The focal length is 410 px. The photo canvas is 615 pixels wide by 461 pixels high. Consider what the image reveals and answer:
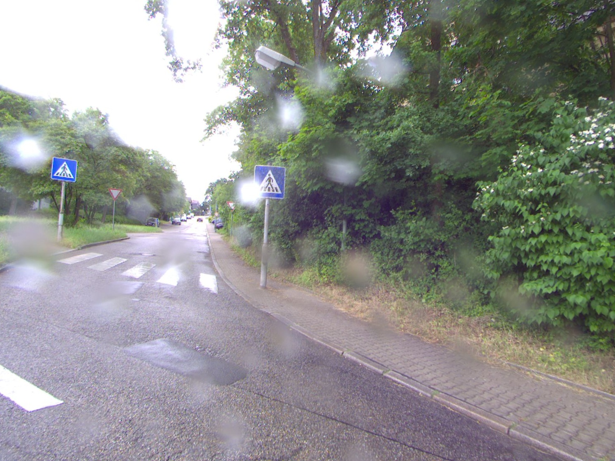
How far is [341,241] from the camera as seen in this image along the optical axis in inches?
432

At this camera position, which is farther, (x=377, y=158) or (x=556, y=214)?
(x=377, y=158)

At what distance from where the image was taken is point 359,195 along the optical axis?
423 inches

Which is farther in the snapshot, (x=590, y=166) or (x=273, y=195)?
(x=273, y=195)

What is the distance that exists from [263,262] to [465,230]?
8.58 metres

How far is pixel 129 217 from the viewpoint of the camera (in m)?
68.2

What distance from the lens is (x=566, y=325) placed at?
6034 millimetres

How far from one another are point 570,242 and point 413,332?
2.81 meters

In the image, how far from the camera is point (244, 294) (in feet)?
33.3

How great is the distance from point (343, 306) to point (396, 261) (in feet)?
5.54

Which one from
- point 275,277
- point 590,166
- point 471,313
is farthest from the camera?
point 275,277

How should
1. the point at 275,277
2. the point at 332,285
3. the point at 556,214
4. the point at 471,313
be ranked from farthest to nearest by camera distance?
the point at 275,277
the point at 332,285
the point at 471,313
the point at 556,214

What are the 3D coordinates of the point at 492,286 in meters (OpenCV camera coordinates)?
(3.25, 0.95, 7.13)

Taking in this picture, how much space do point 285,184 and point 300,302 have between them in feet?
10.9

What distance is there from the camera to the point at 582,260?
17.9ft

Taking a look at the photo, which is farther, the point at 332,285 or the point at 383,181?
the point at 332,285

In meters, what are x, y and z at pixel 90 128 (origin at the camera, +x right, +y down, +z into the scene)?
(-10.14, -4.57, 19.42)

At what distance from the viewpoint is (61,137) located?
59.2 ft

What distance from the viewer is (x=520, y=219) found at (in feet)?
21.0

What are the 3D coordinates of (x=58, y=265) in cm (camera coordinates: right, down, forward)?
(-666, 90, 1100)

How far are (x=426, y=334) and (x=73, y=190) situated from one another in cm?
2051

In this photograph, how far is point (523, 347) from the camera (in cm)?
612

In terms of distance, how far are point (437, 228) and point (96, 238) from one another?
16360mm
